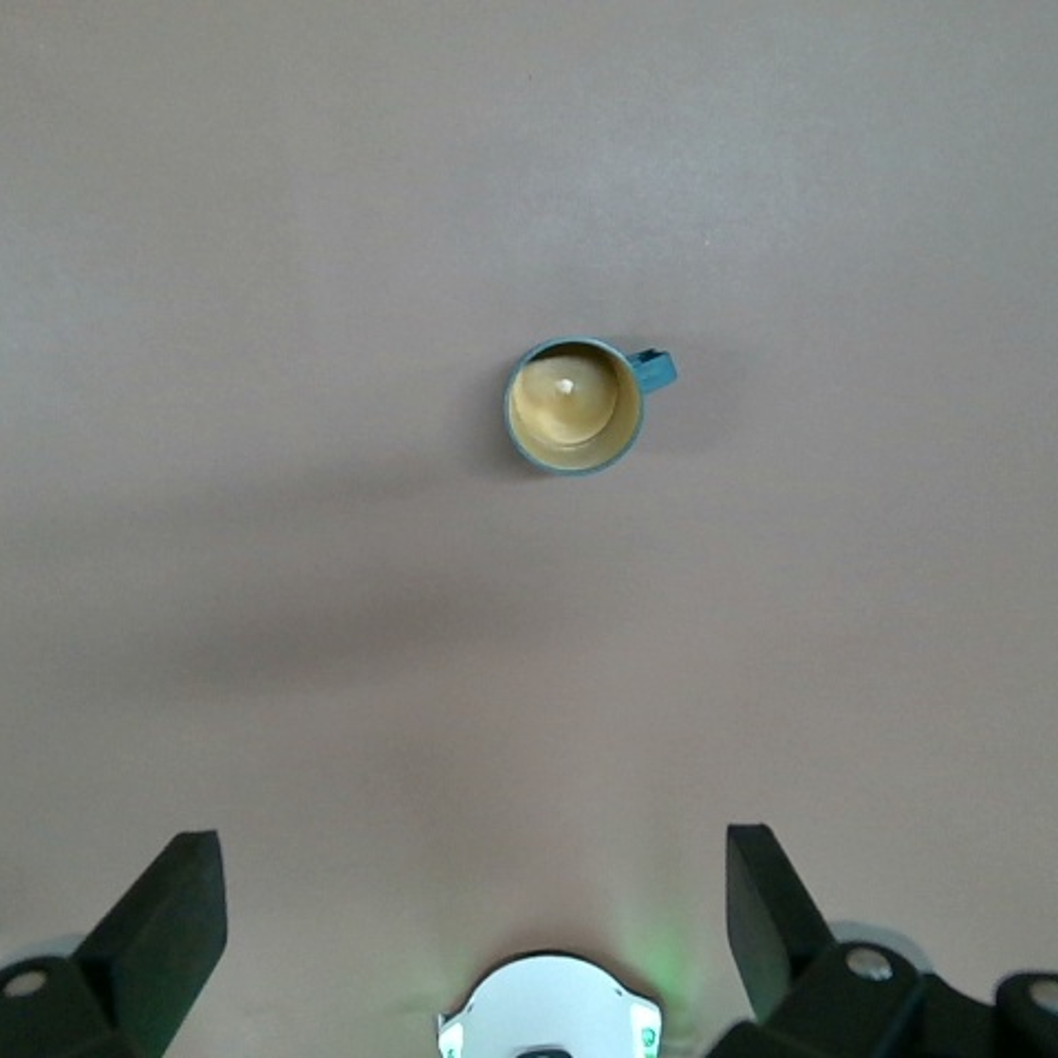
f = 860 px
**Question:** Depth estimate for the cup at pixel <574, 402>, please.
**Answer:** 0.587 m.

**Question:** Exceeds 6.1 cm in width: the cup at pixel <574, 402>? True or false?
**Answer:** True.

